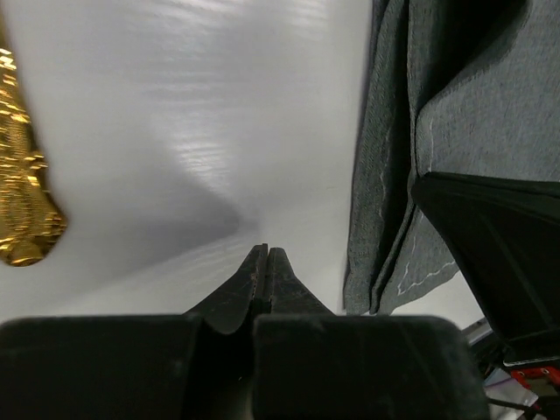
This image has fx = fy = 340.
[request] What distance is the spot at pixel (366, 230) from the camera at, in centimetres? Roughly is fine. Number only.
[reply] 20
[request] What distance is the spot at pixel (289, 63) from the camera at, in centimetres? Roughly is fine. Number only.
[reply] 14
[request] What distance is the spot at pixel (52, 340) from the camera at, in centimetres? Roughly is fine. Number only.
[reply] 3
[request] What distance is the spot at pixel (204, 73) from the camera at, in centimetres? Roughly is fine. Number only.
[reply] 12
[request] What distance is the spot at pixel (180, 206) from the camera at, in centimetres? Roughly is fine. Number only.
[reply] 14
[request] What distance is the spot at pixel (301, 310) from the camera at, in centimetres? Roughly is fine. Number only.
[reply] 8
